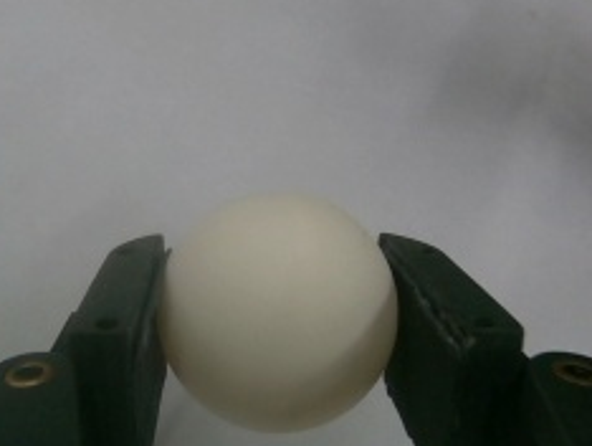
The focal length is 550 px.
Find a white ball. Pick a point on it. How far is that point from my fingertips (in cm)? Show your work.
Where the fingertips would meet: at (264, 282), depth: about 11.4 cm
White ball: at (279, 290), depth: about 7.1 cm
Forward = object depth - fingertip depth = 7.1 - 11.4 = -4.3 cm
Right of the fingertips: about -0.2 cm
Down from the fingertips: about -0.2 cm
Distance = sqrt(forward^2 + right^2 + down^2) = sqrt((-4.3)^2 + (-0.2)^2 + (-0.2)^2) = 4.3 cm
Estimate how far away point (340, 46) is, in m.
0.246
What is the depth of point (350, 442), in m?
0.147
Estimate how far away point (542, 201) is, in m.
0.226
